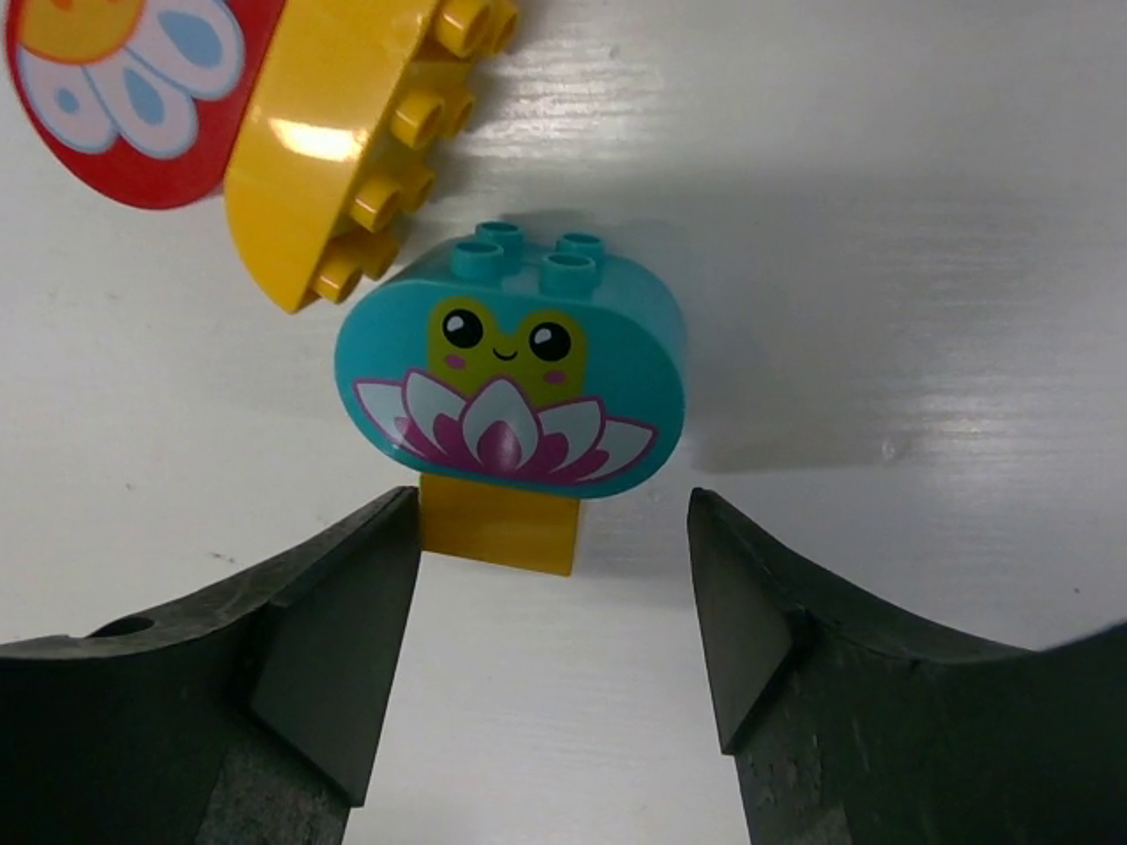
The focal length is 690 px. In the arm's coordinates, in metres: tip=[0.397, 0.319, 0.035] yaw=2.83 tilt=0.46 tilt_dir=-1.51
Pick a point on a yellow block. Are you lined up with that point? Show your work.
Yellow block: at (502, 527)
Going straight down, the gripper lands at: (551, 506)
Gap right in the image ≈ -0.004 m
Gap up in the image ≈ 0.008 m, ignoring height (the point only appears below the landing spot because of the viewpoint)
Image right, in the arm's axes = (cos(yaw), sin(yaw)) = (cos(2.83), sin(2.83)) = (-0.952, 0.307)
Image up, in the arm's axes = (-sin(yaw), cos(yaw)) = (-0.307, -0.952)
Move = gap right × image right + gap up × image up = -0.004 × (-0.952, 0.307) + 0.008 × (-0.307, -0.952) = (0.001, -0.009) m
Target = tip + move = (0.397, 0.319) + (0.001, -0.009) = (0.398, 0.310) m
Distance to move = √(0.001² + (-0.009)²) = 0.009 m
Lined up (within 0.02 m)? 0.009 < 0.02, so yes
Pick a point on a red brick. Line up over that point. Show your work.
Red brick: at (124, 71)
Going straight down, the gripper lands at: (551, 506)
Gap right in the image ≈ -0.061 m
Gap up in the image ≈ 0.084 m
Image right, in the arm's axes = (cos(yaw), sin(yaw)) = (cos(2.83), sin(2.83)) = (-0.952, 0.307)
Image up, in the arm's axes = (-sin(yaw), cos(yaw)) = (-0.307, -0.952)
Move = gap right × image right + gap up × image up = -0.061 × (-0.952, 0.307) + 0.084 × (-0.307, -0.952) = (0.032, -0.099) m
Target = tip + move = (0.397, 0.319) + (0.032, -0.099) = (0.429, 0.220) m
Distance to move = √(0.032² + (-0.099)²) = 0.104 m
Lined up before moving (within 0.02 m)? 0.104 ≥ 0.02, so no
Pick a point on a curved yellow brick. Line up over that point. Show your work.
Curved yellow brick: at (353, 132)
Going straight down, the gripper lands at: (551, 506)
Gap right in the image ≈ -0.025 m
Gap up in the image ≈ 0.075 m
Image right, in the arm's axes = (cos(yaw), sin(yaw)) = (cos(2.83), sin(2.83)) = (-0.952, 0.307)
Image up, in the arm's axes = (-sin(yaw), cos(yaw)) = (-0.307, -0.952)
Move = gap right × image right + gap up × image up = -0.025 × (-0.952, 0.307) + 0.075 × (-0.307, -0.952) = (0.001, -0.079) m
Target = tip + move = (0.397, 0.319) + (0.001, -0.079) = (0.398, 0.240) m
Distance to move = √(0.001² + (-0.079)²) = 0.079 m
Lined up before moving (within 0.02 m)? 0.079 ≥ 0.02, so no
